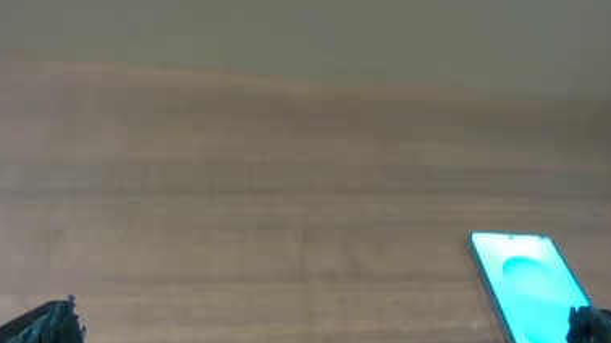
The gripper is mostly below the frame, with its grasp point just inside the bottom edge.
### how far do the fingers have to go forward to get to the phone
21.9 centimetres

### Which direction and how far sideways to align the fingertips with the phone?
14.1 centimetres to the right

